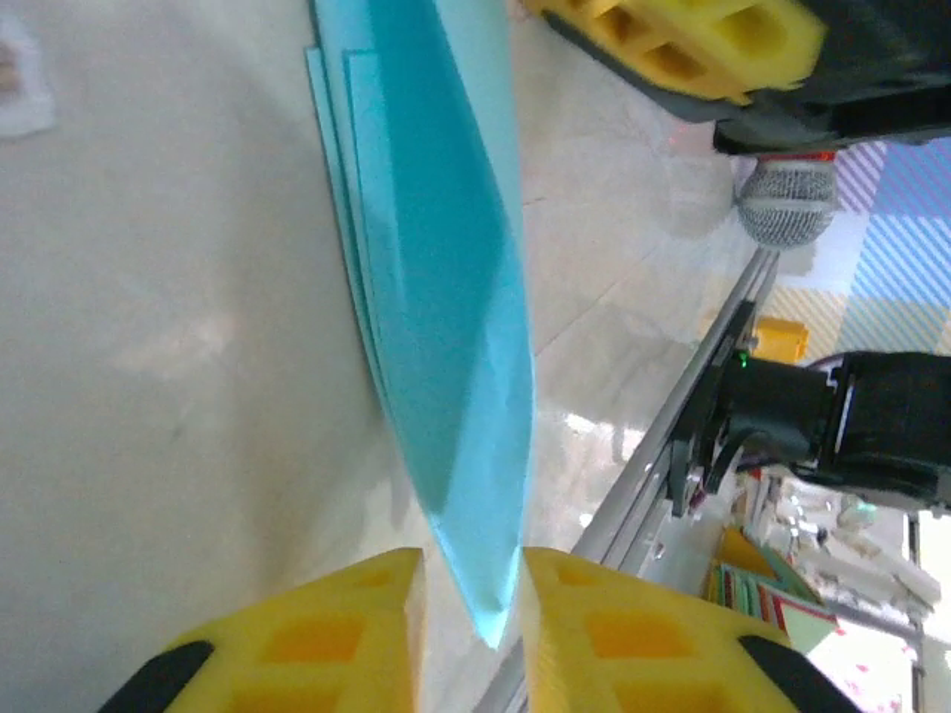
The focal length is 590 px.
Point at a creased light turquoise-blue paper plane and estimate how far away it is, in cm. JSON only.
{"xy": [410, 75], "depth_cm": 7.3}
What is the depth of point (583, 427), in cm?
18.8
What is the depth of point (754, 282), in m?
0.498
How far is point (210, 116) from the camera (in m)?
0.061
